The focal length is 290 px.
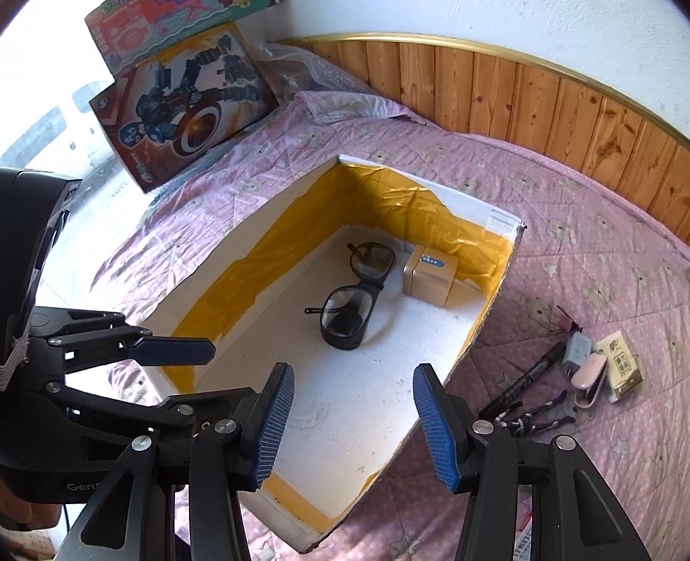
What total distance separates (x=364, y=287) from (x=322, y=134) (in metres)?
0.443

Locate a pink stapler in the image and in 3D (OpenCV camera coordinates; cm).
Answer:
(590, 381), at (24.3, 9.6, 20.2)

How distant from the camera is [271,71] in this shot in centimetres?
66.1

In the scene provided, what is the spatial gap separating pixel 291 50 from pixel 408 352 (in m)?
0.793

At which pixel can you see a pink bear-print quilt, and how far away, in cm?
(592, 245), 35.0 cm

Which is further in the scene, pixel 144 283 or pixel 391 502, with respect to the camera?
pixel 144 283

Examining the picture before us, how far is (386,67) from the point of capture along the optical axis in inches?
22.77

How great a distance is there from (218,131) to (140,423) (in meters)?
0.769

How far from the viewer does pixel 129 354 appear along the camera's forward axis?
13.4cm

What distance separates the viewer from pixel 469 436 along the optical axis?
0.226 ft

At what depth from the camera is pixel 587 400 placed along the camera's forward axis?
0.686ft

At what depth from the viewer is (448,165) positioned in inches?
19.78

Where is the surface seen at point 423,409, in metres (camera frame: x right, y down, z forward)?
(0.029, 0.047, 0.097)

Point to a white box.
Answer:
[201,283]

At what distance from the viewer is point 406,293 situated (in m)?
0.334

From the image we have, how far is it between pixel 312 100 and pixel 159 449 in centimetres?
75.1

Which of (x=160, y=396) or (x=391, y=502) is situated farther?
(x=391, y=502)

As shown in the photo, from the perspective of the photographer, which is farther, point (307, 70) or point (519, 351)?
point (307, 70)

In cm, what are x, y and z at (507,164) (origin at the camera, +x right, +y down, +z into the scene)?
(32.4, -23.8, 49.4)

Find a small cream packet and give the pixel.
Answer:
(623, 366)

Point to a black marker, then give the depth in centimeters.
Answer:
(530, 376), 24.6 centimeters

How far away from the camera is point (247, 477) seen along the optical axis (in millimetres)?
62

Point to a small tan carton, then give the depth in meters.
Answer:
(430,276), 0.296 meters
